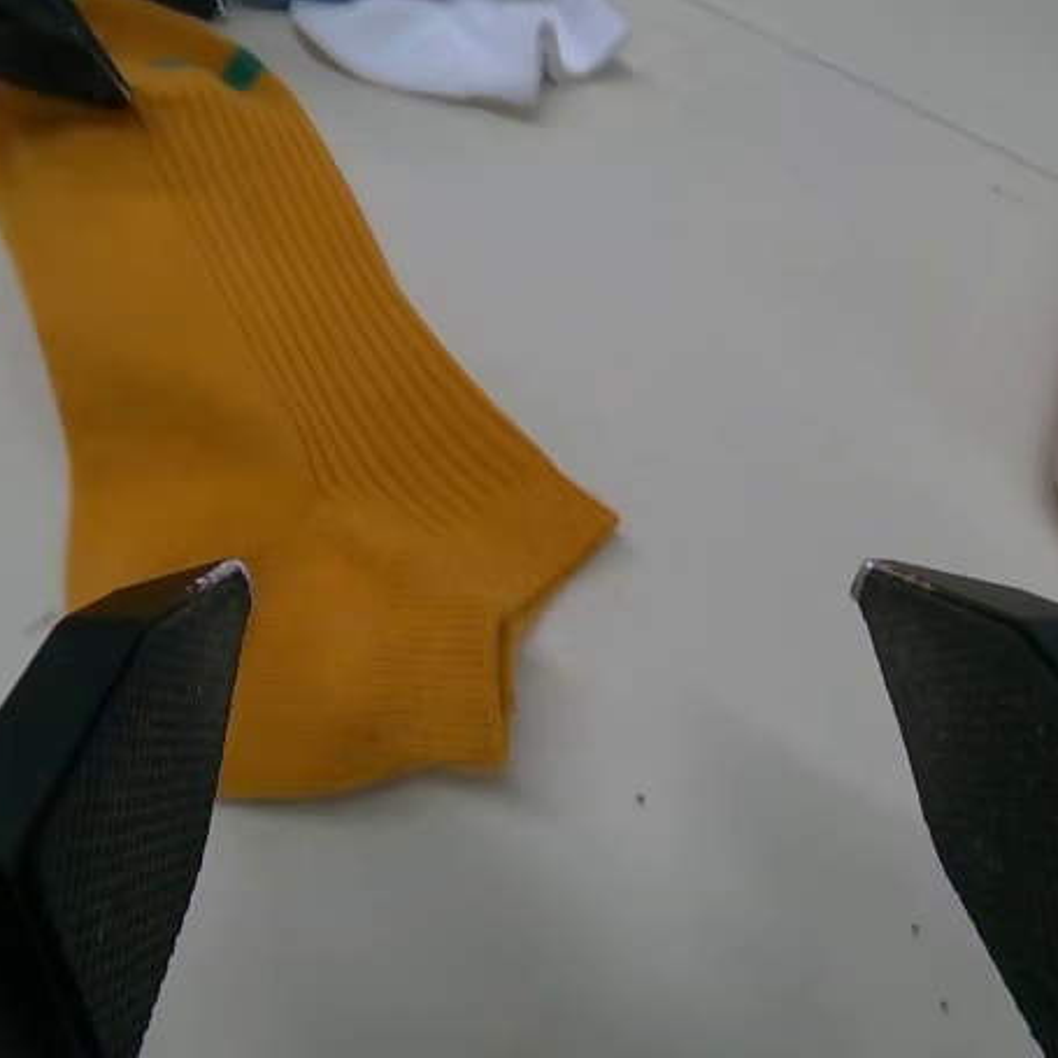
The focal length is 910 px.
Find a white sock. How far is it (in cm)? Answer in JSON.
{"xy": [501, 17], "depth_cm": 26.4}
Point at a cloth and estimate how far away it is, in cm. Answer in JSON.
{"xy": [263, 412], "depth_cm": 17.7}
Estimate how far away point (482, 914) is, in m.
0.133
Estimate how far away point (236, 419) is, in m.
0.175
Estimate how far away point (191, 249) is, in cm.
20.0
